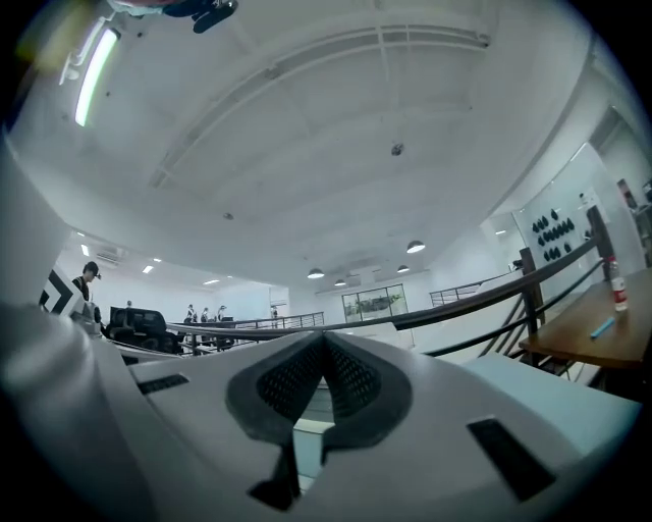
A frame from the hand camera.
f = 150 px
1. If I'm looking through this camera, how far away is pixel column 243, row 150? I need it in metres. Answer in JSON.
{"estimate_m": 1.985}
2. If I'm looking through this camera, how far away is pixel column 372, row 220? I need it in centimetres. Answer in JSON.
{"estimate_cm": 404.0}
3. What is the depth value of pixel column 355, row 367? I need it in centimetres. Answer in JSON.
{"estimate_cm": 7.3}
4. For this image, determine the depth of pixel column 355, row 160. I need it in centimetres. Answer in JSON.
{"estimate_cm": 249.5}
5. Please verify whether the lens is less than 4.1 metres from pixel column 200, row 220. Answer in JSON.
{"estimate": true}
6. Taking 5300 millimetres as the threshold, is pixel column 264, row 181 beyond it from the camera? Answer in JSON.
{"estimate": false}
